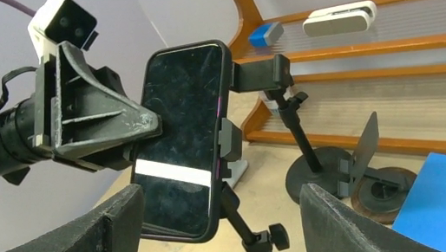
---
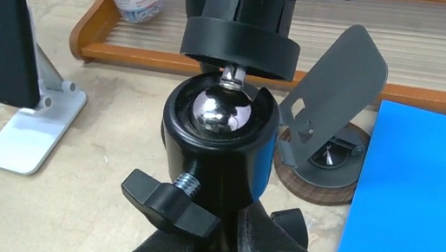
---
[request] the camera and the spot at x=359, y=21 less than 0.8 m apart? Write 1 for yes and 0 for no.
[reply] 1
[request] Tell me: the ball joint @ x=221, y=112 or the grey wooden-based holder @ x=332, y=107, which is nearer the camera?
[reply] The ball joint
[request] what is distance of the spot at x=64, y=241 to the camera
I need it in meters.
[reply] ~0.313 m
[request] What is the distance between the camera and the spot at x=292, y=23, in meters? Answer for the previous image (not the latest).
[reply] ~0.670 m
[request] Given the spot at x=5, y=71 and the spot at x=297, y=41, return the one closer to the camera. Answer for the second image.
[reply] The spot at x=5, y=71
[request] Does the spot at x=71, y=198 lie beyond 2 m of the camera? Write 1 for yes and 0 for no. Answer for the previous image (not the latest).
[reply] 0
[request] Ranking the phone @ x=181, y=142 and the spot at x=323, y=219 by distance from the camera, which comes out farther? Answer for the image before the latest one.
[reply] The phone @ x=181, y=142
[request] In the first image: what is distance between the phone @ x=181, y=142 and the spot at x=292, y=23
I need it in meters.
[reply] ~0.467 m
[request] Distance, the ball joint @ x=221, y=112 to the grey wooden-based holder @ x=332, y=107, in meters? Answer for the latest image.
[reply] ~0.196 m
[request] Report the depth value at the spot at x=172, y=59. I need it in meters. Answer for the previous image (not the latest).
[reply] ~0.293 m
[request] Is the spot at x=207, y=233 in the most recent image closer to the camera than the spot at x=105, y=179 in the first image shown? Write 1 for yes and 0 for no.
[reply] 1
